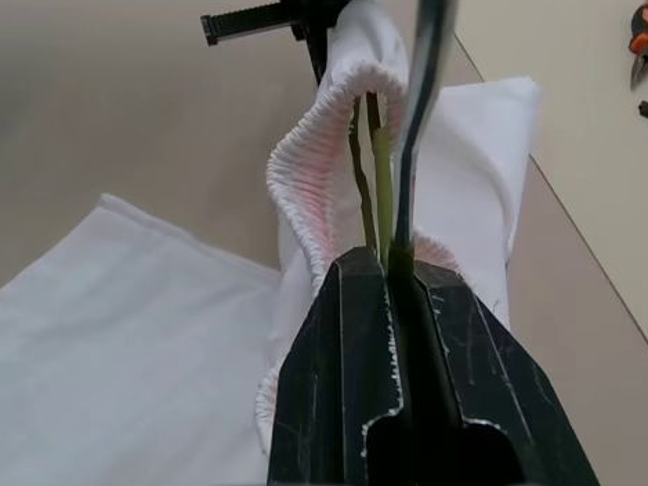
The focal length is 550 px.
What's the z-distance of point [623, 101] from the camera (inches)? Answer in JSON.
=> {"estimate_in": 18.2}
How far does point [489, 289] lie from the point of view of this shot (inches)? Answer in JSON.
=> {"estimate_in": 11.1}
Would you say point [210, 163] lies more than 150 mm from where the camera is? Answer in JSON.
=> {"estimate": true}
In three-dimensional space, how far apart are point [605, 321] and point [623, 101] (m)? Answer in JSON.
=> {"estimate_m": 0.236}
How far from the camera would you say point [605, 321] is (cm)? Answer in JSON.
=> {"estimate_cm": 32.7}
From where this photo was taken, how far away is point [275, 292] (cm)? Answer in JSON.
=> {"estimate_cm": 28.5}
